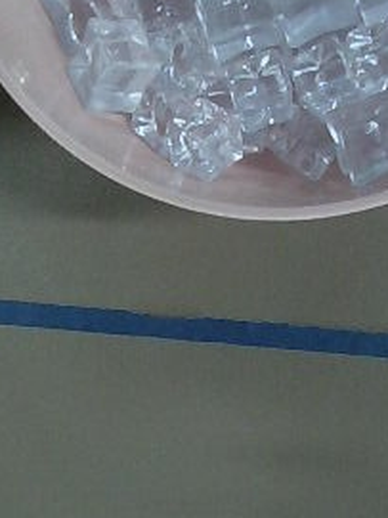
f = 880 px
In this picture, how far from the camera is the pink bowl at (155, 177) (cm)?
26.9
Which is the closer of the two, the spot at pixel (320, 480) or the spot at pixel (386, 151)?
spot at pixel (386, 151)
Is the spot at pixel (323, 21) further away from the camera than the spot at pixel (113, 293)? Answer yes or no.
no
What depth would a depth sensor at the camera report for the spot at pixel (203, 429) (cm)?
34.9
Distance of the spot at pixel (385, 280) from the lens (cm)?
34.2
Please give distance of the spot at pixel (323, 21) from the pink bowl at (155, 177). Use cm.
7.7
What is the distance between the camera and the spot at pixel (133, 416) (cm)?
35.2
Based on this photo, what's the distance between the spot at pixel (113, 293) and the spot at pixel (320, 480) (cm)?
11.0
